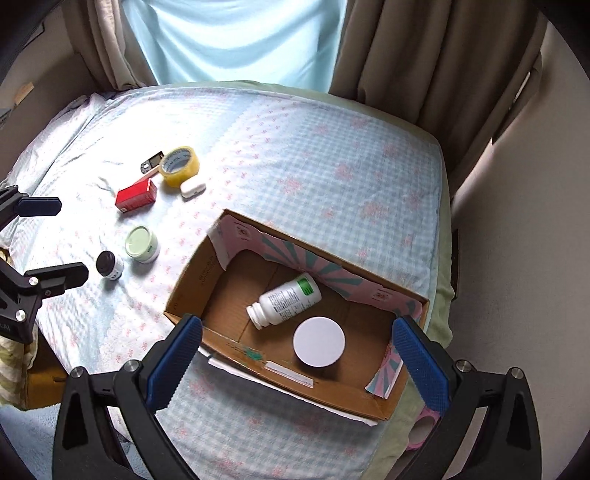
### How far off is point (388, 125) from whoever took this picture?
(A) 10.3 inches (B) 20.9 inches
B

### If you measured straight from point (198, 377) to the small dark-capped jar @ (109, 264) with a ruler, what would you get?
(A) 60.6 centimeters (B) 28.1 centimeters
B

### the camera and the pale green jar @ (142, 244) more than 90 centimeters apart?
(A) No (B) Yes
A

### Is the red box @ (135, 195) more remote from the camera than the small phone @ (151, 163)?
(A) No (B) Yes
A

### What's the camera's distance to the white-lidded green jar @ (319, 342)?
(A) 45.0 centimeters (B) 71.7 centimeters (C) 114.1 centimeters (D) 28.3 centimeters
D

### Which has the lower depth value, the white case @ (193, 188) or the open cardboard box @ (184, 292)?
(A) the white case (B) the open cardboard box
B

